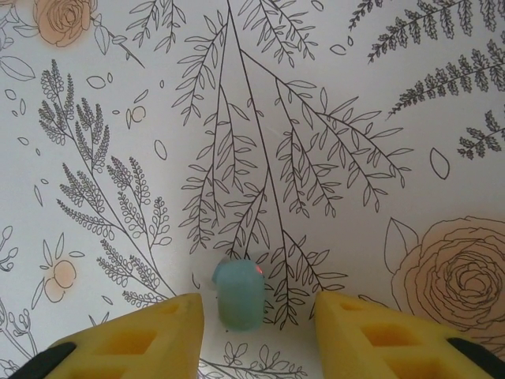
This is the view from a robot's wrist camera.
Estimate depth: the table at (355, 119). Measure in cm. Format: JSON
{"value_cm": 9.5}

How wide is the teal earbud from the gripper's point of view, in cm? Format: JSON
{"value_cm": 1.4}

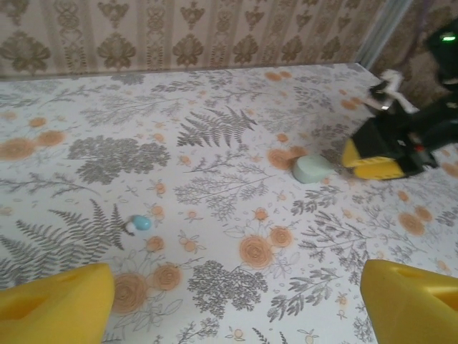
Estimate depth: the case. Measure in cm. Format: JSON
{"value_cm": 41.4}

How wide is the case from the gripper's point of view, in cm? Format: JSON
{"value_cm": 4.4}

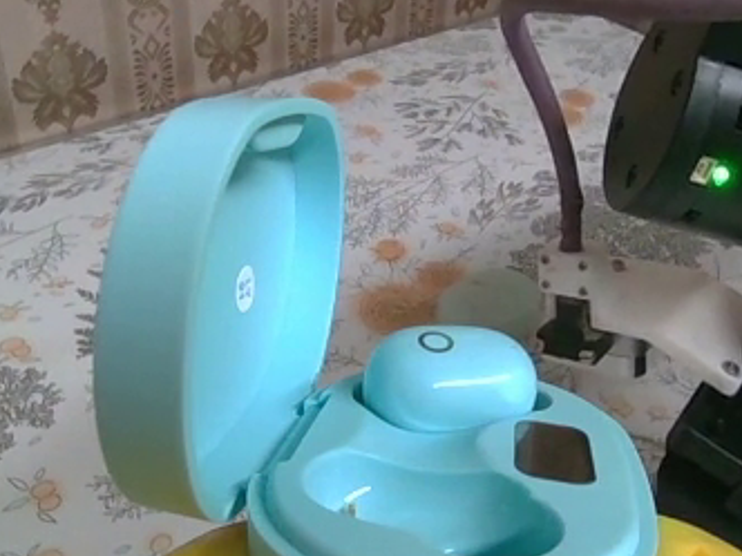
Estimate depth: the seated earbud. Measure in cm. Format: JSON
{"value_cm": 9.9}

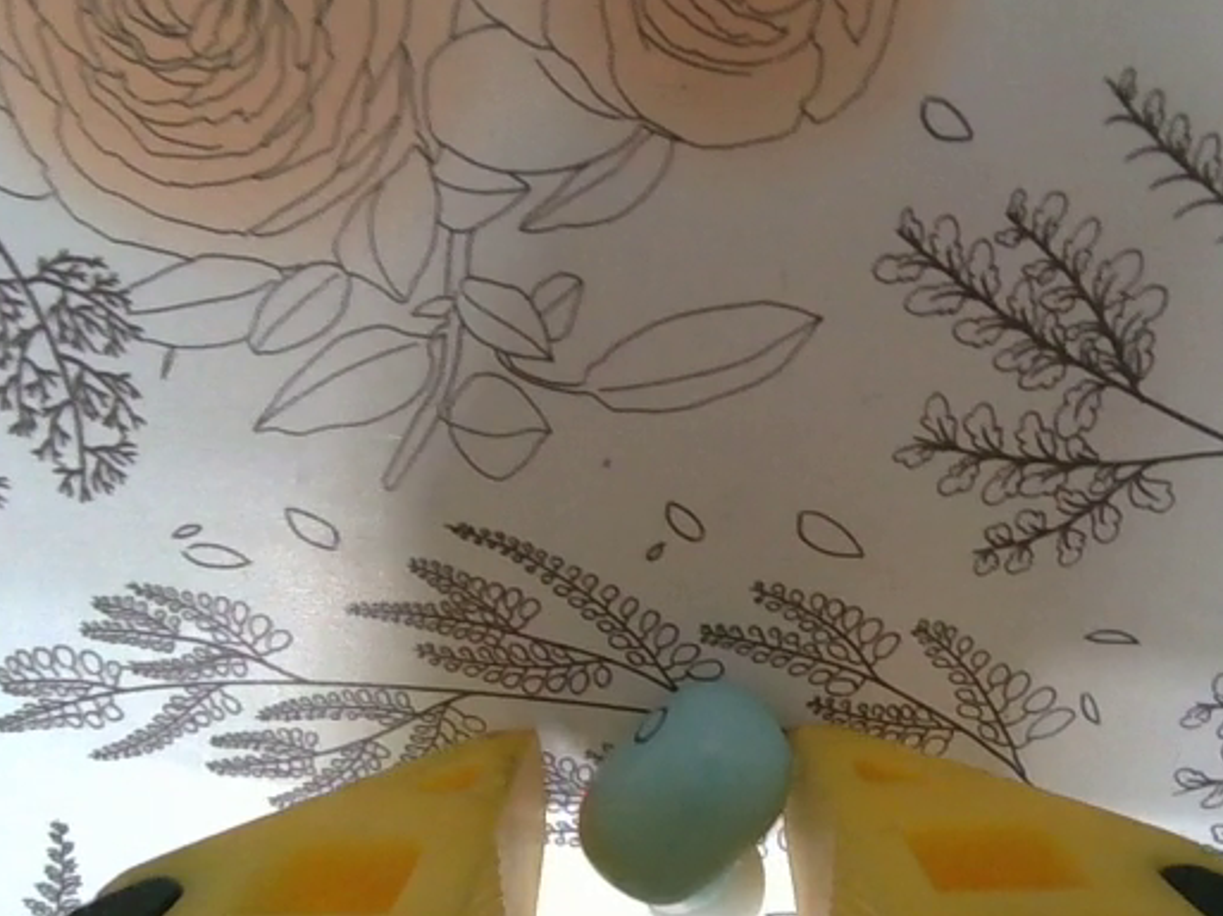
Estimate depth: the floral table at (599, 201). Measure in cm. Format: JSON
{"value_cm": 7.6}

